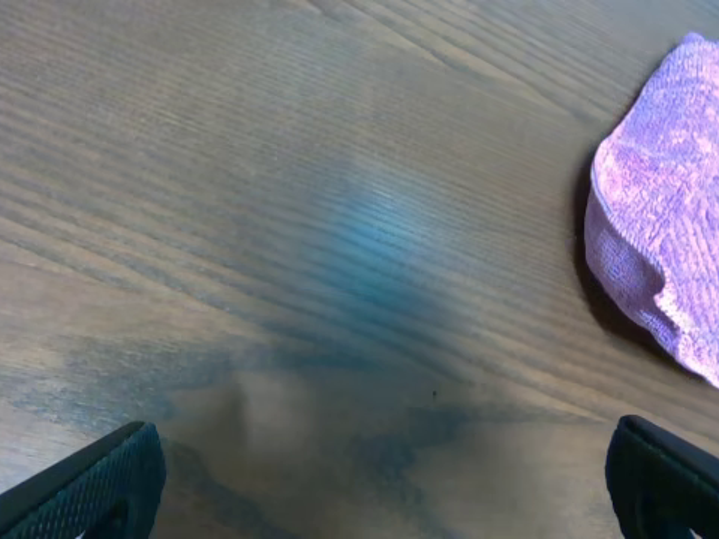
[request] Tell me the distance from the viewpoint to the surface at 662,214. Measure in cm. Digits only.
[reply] 24.0
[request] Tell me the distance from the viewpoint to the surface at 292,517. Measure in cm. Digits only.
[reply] 15.7
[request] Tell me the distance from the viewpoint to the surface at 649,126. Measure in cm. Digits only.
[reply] 28.0
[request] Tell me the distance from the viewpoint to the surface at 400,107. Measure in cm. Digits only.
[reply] 25.0
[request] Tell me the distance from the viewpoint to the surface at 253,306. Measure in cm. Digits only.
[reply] 18.3
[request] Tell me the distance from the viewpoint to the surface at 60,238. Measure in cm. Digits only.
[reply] 17.4
